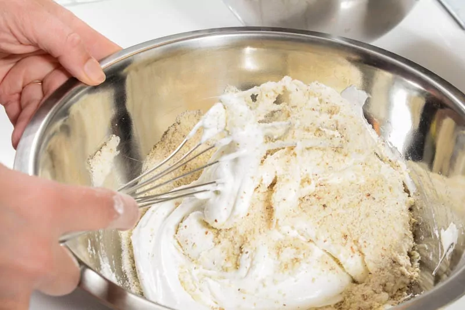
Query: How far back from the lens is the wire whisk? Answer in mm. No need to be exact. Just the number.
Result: 381
